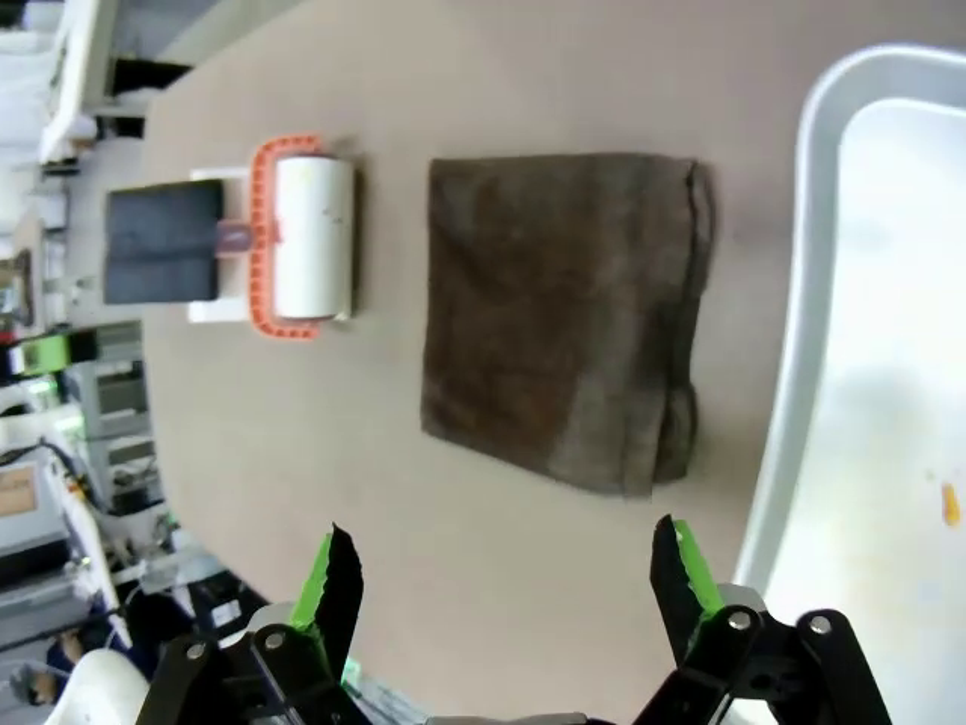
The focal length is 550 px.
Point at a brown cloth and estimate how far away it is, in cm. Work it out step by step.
Location: (568, 260)
Edges: (561, 478), (572, 155)
Span in pixels = sqrt((572 - 561)^2 + (478 - 155)^2) = 323 px
Real span ≈ 16.2 cm
Distance from the camera = focal length * real span / span in pixels = 550 * 16.2 / 323 = 27.6 cm
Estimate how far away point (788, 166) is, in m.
0.202
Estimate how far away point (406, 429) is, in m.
0.365
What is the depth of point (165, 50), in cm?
216.9
